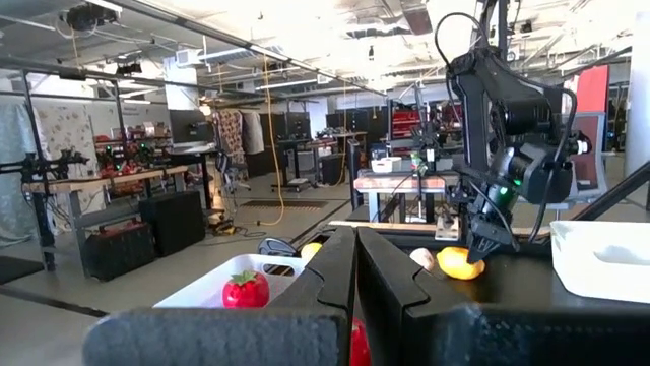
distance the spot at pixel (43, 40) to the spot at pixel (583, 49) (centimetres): 731.8
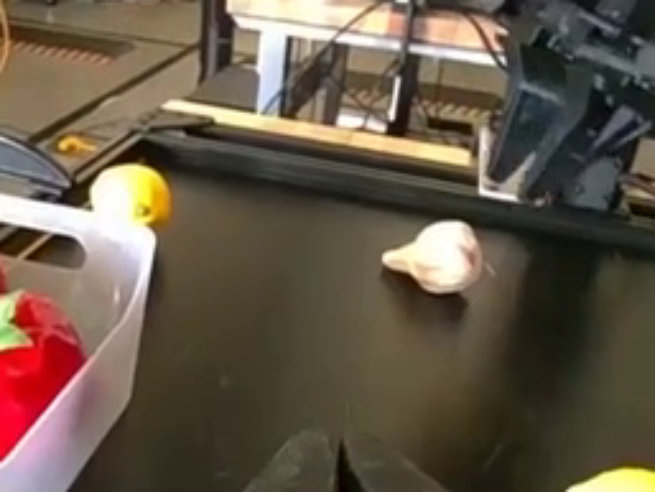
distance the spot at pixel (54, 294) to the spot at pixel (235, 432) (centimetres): 10.8
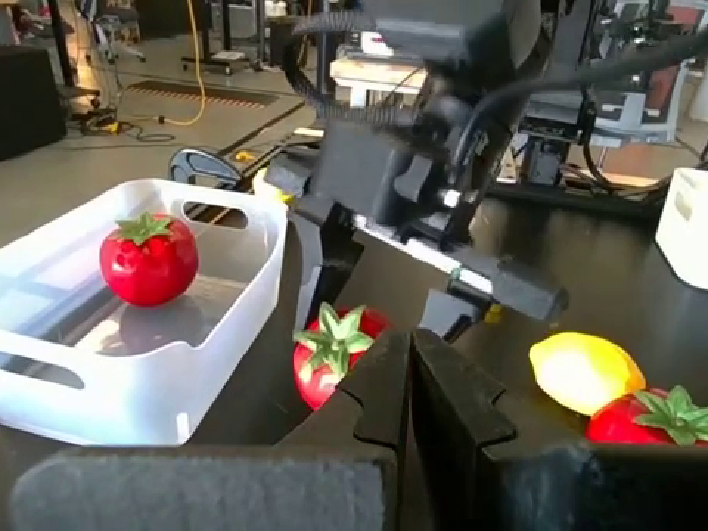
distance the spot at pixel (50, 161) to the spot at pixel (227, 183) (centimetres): 309.1
